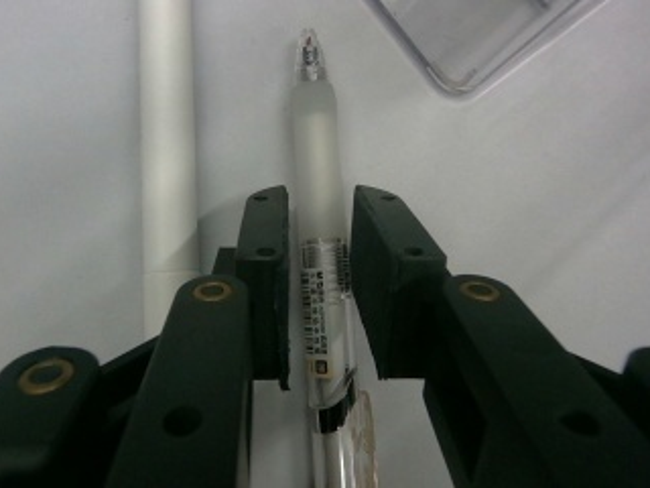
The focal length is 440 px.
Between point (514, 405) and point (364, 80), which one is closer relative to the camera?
point (514, 405)

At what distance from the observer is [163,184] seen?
97mm

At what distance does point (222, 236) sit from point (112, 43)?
0.058 metres

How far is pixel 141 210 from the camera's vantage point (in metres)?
0.105

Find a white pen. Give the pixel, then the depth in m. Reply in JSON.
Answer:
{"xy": [165, 131], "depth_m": 0.098}

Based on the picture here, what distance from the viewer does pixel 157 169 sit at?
0.097 meters

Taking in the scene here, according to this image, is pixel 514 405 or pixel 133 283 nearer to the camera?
pixel 514 405

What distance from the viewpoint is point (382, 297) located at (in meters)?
0.081

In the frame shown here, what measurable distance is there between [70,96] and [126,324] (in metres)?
0.059

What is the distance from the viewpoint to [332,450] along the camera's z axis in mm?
99

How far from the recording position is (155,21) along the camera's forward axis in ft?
0.331

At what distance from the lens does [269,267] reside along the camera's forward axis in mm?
72

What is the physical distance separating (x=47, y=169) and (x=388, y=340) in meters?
0.089

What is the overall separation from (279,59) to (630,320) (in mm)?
119

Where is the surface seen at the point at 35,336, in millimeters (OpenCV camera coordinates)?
(-67, 22, 97)

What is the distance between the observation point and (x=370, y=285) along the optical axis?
0.291 feet

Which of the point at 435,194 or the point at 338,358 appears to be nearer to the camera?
the point at 338,358

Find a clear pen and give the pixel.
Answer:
(313,123)

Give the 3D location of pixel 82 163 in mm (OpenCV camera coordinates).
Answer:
(-60, -20, 104)
